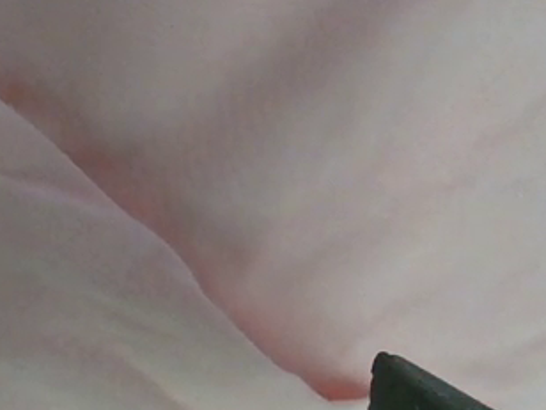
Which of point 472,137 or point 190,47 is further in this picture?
point 472,137

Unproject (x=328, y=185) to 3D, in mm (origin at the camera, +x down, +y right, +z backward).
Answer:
(-4, 12, -182)

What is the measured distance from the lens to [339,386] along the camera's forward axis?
0.669 ft

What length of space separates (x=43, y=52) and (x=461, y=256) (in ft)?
0.415

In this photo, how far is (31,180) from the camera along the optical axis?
0.466 ft

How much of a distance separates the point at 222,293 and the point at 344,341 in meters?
0.043

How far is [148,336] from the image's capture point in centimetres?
16.6

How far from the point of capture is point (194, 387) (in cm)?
17.6

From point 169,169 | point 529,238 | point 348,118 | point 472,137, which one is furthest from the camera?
point 529,238

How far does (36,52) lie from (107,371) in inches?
2.73

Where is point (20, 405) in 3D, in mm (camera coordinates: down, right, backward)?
(42, -54, -154)

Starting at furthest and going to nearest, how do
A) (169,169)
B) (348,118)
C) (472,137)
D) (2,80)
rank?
(472,137) > (348,118) > (169,169) > (2,80)

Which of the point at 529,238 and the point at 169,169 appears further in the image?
the point at 529,238

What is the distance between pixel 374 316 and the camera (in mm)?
204

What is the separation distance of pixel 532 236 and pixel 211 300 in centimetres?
10.2

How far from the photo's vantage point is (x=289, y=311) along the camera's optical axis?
0.188 metres

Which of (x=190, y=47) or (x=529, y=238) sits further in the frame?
(x=529, y=238)

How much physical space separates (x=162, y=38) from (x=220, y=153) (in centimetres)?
2.8

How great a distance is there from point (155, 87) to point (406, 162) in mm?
70

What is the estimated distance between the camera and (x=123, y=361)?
0.164 metres

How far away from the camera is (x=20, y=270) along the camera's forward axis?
0.475 feet

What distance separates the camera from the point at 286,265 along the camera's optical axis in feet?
0.599

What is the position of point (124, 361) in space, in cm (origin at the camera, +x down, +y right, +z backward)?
(3.4, -3.3, -16.4)
